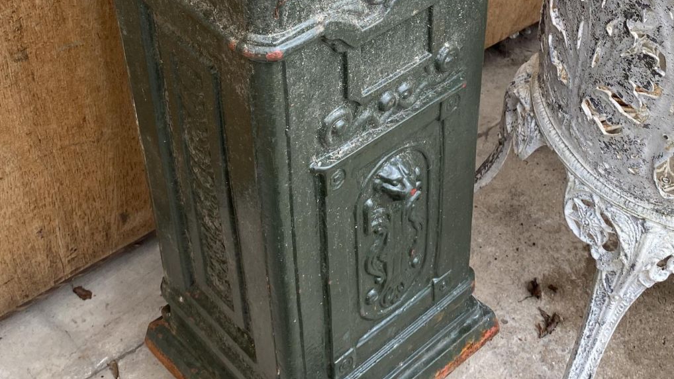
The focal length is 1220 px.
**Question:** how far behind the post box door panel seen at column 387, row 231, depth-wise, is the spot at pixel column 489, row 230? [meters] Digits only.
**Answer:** 0.52

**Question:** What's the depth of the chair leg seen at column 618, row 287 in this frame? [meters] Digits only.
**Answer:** 1.51

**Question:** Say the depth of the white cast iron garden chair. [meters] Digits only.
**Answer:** 1.36

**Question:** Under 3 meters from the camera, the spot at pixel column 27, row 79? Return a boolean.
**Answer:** True

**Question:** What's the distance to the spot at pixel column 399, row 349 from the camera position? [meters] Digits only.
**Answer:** 1.54

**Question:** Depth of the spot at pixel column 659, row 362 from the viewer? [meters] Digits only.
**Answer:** 1.73

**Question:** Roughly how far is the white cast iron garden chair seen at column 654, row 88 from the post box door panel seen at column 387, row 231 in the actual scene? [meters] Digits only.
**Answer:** 0.34

